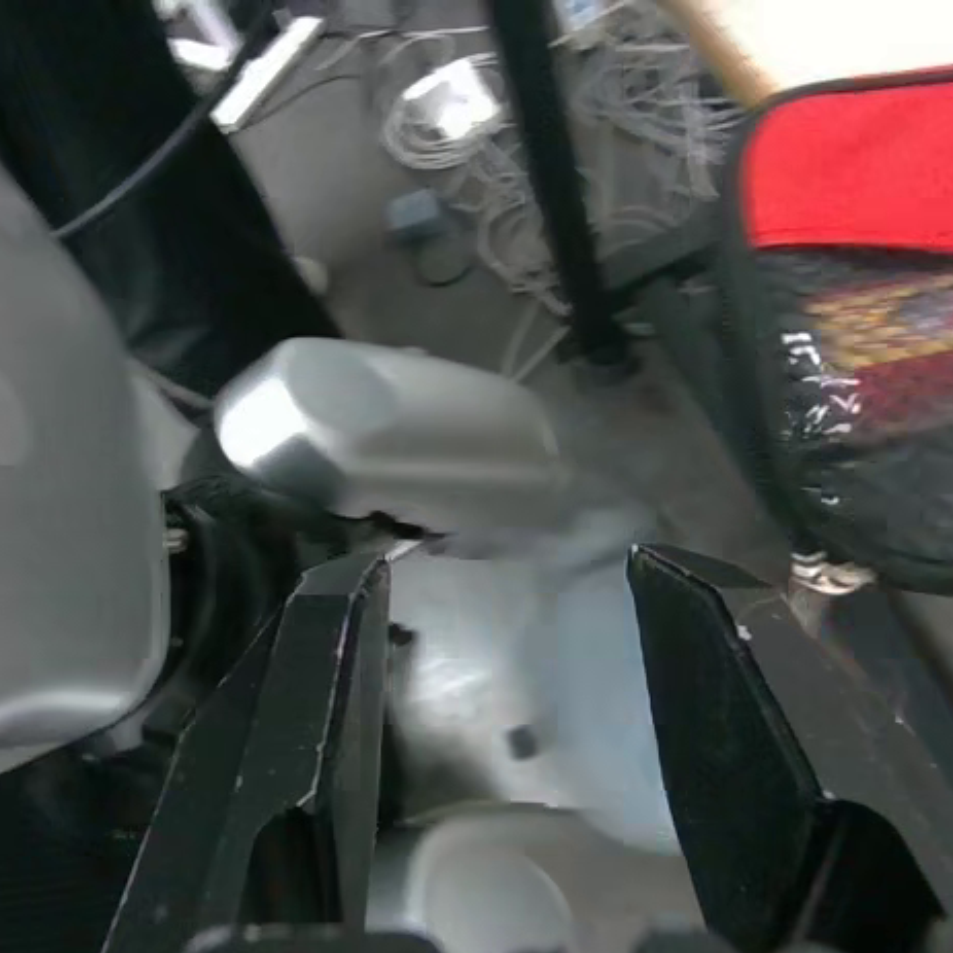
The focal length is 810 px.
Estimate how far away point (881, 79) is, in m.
0.223
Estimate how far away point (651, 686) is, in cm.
9.9
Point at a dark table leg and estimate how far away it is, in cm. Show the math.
Pixel: (562, 188)
Opposite edges: (533, 194), (583, 181)
Span in the image = sqrt((583 - 533)^2 + (194 - 181)^2) = 52 px
Real span ≈ 6.2 cm
Distance = focal length * real span / span in the image = 810 * 6.2 / 52 = 96.6 cm
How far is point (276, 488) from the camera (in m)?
0.323
